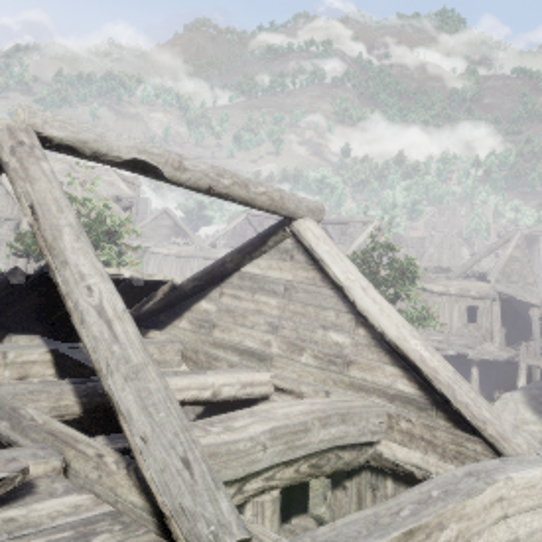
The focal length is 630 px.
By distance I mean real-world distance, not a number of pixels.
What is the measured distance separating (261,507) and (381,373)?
102 inches

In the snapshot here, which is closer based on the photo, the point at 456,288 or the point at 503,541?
the point at 503,541

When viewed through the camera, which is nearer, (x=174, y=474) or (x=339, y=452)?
(x=174, y=474)

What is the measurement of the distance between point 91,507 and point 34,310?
7264 mm

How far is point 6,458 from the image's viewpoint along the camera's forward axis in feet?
18.0

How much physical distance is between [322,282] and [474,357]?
71.1 feet

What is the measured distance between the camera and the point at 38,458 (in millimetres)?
5553

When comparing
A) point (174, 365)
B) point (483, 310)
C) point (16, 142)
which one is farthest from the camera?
point (483, 310)

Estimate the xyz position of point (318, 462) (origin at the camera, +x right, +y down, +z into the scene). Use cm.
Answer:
(60, 228, 798)

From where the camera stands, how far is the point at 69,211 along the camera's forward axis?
6292mm

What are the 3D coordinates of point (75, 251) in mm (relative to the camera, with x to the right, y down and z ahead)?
(-1756, -207, 5876)

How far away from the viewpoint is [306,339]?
393 inches

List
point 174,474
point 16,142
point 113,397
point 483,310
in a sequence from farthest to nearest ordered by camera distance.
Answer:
point 483,310 → point 16,142 → point 113,397 → point 174,474

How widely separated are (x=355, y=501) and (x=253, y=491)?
2.54 metres

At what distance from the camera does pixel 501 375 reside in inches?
1294

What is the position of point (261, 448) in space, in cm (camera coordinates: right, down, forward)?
(-8, 184, 699)

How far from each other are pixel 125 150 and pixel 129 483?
14.1 ft

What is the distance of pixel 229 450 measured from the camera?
666 centimetres

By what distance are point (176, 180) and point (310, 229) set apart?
8.20 feet

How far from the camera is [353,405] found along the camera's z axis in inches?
334

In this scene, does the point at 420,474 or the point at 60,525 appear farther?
the point at 420,474

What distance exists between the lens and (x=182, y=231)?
2227 inches

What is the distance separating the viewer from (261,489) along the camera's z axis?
7.36 metres
